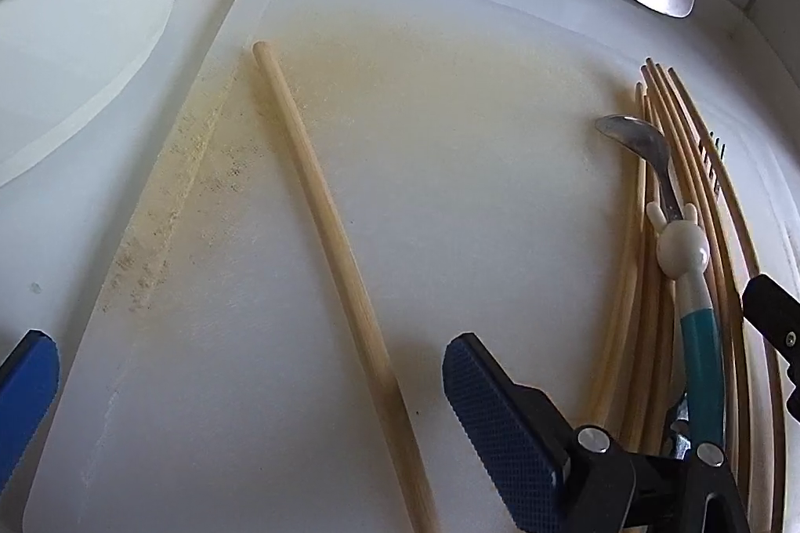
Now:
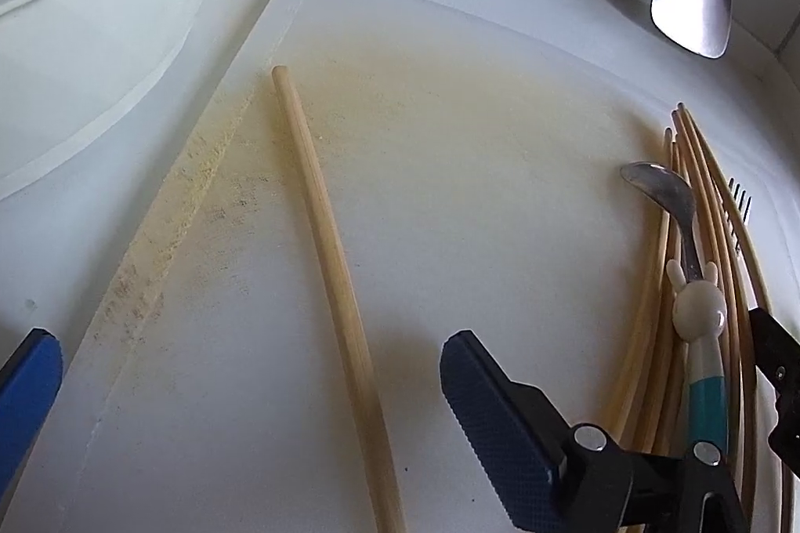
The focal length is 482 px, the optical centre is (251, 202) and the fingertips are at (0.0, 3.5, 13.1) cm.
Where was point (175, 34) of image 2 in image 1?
[159, 16]
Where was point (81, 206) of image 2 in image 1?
[79, 187]
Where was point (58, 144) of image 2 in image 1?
[55, 126]
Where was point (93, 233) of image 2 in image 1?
[92, 214]
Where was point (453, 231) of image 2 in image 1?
[439, 185]
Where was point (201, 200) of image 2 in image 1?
[196, 171]
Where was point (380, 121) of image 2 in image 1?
[361, 87]
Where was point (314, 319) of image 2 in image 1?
[315, 271]
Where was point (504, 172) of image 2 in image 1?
[483, 129]
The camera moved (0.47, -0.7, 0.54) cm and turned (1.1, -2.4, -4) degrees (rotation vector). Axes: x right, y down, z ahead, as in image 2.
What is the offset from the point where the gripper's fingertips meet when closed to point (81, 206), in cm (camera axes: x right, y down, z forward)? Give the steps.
Same point in image 1: (79, 187)
Lens distortion: small
Corrected for the turn = (79, 187) rotated by (-1.1, 2.4, 4) degrees = (103, 185)
Parallax in x = 103 − 81 = 22 px
Pixels from centre = 103 − 251 = -148 px
Depth = (focal length × move right − pixels from centre × move ahead) / parallax = (482 × 0.47 − (-148) × 0.54) / 22 = (226.54 − (-79.92)) / 22 = 306.46 / 22 = 13.9 cm
Right of the camera ≈ -5.2 cm
Down from the camera ≈ 0.1 cm
Offset = (right, down, depth) − fingertips = (-5.2, 0.1, 13.9) − (0.0, 3.5, 13.1) = (-5.2, -3.4, 0.8) cm
Between the fingers? no
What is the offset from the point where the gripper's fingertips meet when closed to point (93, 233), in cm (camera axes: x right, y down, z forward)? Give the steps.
Same point in image 1: (92, 214)
Lens distortion: too large to triangulate
Estimated depth ≈ 14.3 cm
Right of the camera ≈ -4.9 cm
Down from the camera ≈ 1.0 cm
Offset = (right, down, depth) − fingertips = (-4.9, 1.0, 14.3) − (0.0, 3.5, 13.1) = (-4.9, -2.5, 1.2) cm
Between the fingers? no
